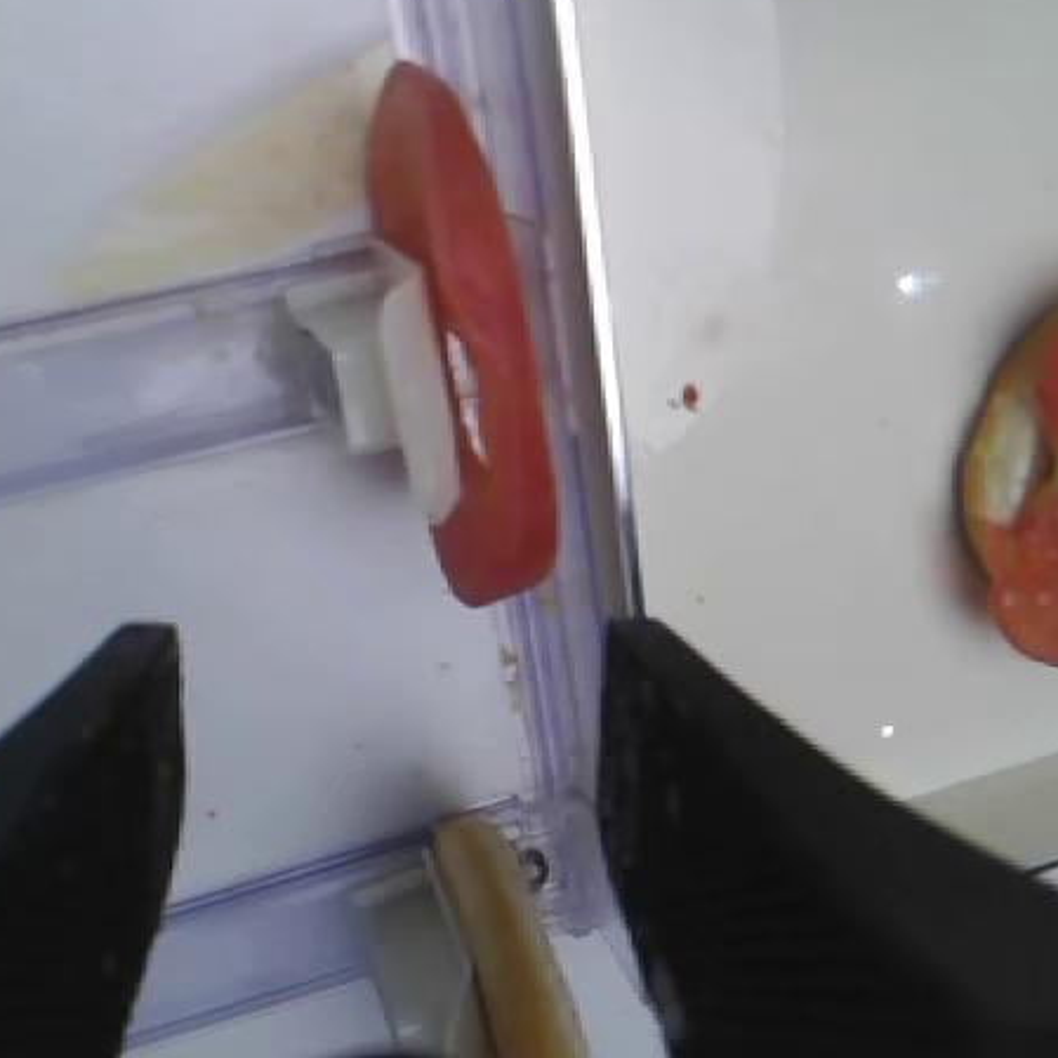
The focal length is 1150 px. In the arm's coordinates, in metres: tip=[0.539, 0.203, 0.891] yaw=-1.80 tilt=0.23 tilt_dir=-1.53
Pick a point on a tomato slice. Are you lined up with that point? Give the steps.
Tomato slice: pixel (434, 196)
Going straight down, the gripper lands at: (257, 400)
Offset right in the image ≈ 0.023 m
Offset up in the image ≈ 0.044 m
Image right, in the arm's axes = (cos(yaw), sin(yaw)) = (cos(-1.80), sin(-1.80)) = (-0.227, -0.974)
Image up, in the arm's axes = (-sin(yaw), cos(yaw)) = (0.974, -0.227)
Move = offset right × image right + offset up × image up = 0.023 × (-0.227, -0.974) + 0.044 × (0.974, -0.227) = (0.038, -0.032) m
Target = tip + move = (0.539, 0.203) + (0.038, -0.032) = (0.577, 0.171) m
Length of the move = √(0.038² + (-0.032)²) = 0.050 m
Lined up (within 0.02 m)? 0.050 ≥ 0.02, so no
